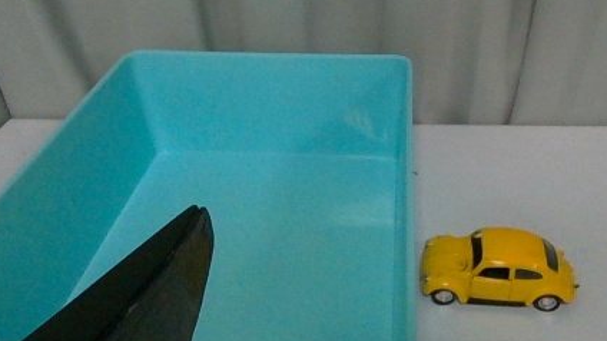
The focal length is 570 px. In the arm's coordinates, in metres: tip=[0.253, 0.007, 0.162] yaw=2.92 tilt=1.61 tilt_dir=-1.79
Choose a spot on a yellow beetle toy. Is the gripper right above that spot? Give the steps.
Yellow beetle toy: at (500, 267)
Going straight down, the gripper lands: below the image
Error right in the image: about 0.074 m
Error up in the image: about 0.200 m
Image right, in the arm's axes = (cos(yaw), sin(yaw)) = (cos(2.92), sin(2.92)) = (-0.976, 0.220)
Image up, in the arm's axes = (-sin(yaw), cos(yaw)) = (-0.220, -0.976)
Move = error right * image right + error up * image up = 0.074 * (-0.976, 0.220) + 0.200 * (-0.220, -0.976) = (-0.116, -0.179) m
Goal = tip + move = (0.253, 0.007) + (-0.116, -0.179) = (0.137, -0.172) m
Length of the move = sqrt((-0.116)^2 + (-0.179)^2) = 0.213 m
Lined up (within 0.02 m)? 0.213 >= 0.02, so no
